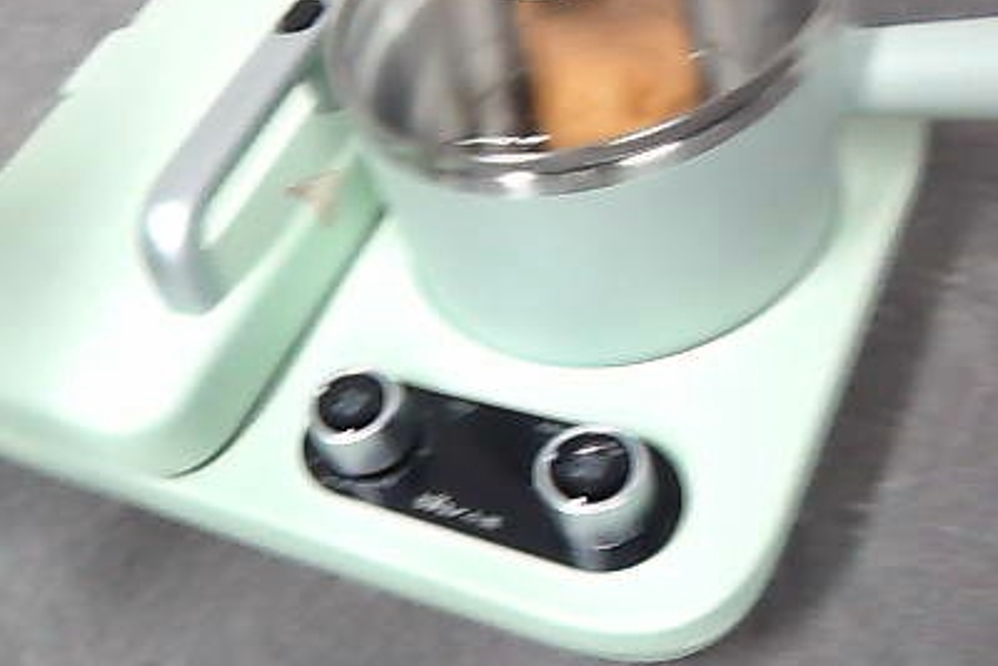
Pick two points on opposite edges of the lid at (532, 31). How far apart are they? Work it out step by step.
True size ≈ 15.2 cm
Endpoints: (333, 31), (819, 31)
Size in pixels = 819 - 333 = 486 px
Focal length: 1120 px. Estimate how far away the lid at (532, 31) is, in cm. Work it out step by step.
Distance = focal length * true size / size in pixels = 1120 * 15.2 / 486 = 35.0 cm
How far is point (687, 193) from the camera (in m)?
0.32
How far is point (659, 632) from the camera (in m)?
0.32
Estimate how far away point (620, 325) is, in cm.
35.6
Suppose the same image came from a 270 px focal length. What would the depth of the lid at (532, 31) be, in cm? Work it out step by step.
Distance = focal length * true size / size in pixels = 270 * 15.2 / 486 = 8.4 cm
